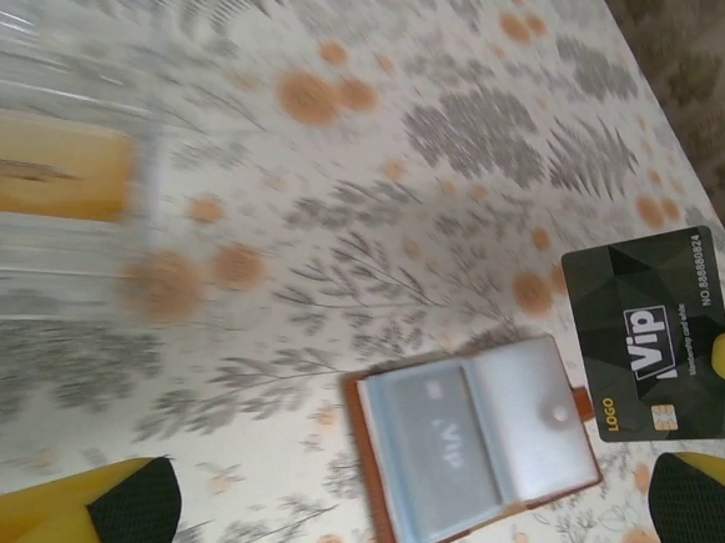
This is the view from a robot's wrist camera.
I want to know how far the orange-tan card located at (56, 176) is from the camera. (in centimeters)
20.0 cm
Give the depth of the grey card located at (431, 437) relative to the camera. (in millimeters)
280 mm
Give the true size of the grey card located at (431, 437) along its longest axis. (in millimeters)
94 mm
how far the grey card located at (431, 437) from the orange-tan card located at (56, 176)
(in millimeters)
221 mm
